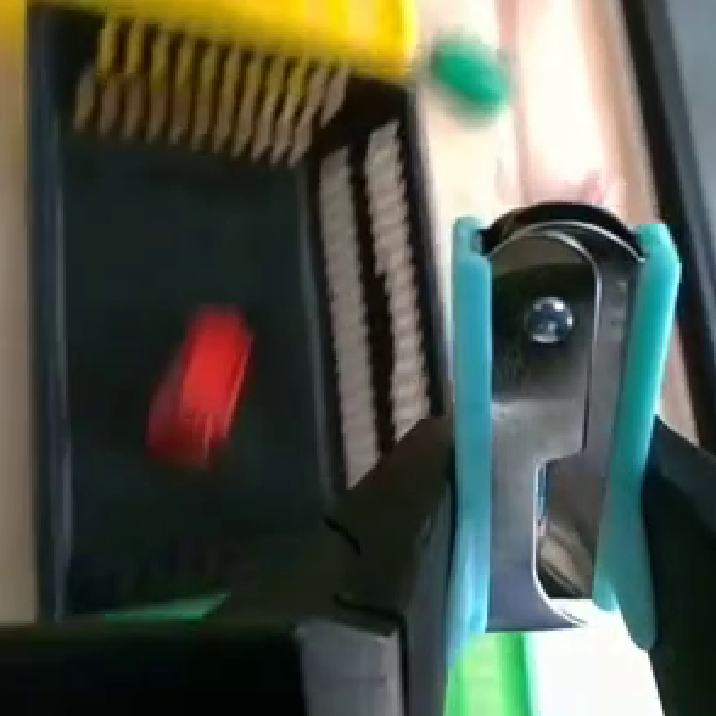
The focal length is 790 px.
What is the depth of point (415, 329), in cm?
24.2
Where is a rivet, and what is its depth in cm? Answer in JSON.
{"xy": [549, 325], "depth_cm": 8.8}
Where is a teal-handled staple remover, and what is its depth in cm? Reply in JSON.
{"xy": [546, 422], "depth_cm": 9.2}
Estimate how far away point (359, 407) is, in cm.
25.5
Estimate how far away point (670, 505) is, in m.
0.08
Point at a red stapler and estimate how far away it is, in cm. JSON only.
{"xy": [198, 390], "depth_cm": 21.6}
